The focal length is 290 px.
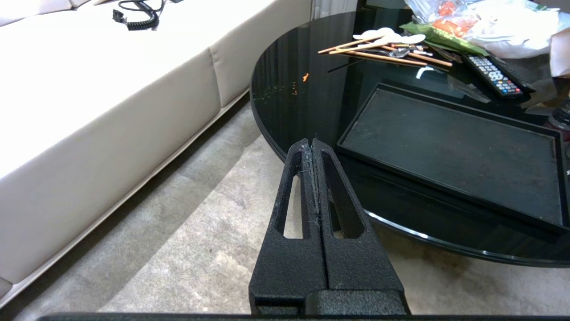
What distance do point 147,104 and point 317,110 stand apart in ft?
1.642

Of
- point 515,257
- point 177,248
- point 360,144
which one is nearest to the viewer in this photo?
point 515,257

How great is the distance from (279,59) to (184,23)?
0.500 m

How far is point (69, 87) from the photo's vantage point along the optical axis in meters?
0.780

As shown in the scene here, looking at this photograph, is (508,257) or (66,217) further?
(66,217)

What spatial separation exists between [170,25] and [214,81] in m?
0.256

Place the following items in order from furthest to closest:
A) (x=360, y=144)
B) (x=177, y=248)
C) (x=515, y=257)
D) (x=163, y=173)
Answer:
(x=163, y=173), (x=177, y=248), (x=360, y=144), (x=515, y=257)

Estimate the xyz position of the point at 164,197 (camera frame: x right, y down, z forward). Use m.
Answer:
(-0.426, 0.112, 1.033)

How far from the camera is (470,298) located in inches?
30.62

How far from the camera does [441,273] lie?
82.6 centimetres

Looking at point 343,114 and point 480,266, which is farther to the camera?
point 480,266

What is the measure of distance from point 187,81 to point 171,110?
106mm

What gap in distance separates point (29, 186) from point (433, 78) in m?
0.957

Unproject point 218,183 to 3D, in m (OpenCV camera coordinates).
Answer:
(-0.245, 0.066, 1.072)

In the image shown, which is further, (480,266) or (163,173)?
(163,173)

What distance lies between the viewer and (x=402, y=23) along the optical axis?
37.47 inches

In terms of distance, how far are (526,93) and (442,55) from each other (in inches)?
9.02

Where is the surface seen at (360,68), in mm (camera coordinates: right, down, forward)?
(195, -252, 759)

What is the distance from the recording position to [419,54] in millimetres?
796

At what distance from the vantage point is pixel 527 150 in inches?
20.76

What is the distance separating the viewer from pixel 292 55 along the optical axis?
2.662 ft

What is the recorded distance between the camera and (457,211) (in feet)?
1.435

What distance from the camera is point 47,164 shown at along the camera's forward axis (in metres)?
0.638
